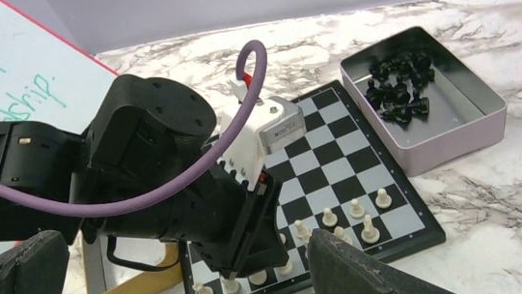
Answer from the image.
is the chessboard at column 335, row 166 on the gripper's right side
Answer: Yes.
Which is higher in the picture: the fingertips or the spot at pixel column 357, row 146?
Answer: The spot at pixel column 357, row 146.
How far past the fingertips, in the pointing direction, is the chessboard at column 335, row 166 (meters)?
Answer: Approximately 0.265 meters.
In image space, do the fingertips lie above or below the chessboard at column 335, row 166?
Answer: Below.
